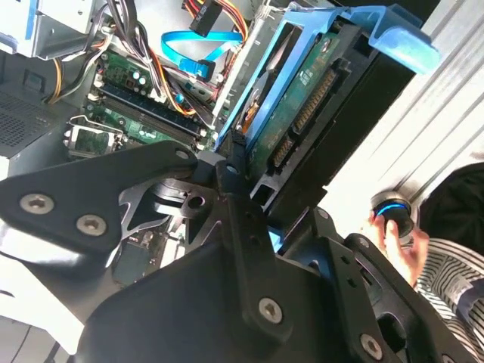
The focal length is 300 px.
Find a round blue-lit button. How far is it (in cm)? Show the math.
Pixel: (393, 215)
Opposite edges: (376, 194), (413, 226)
Apparent size = √((413 − 376)² + (226 − 194)²) = 49 px
Real size ≈ 7.4 cm
Depth = focal length × real size ÷ apparent size = 300 × 7.4 ÷ 49 = 45.3 cm
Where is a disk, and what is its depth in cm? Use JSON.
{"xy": [302, 99], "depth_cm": 11.9}
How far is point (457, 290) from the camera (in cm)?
68.3
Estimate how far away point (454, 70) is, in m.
0.40
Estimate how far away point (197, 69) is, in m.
0.20
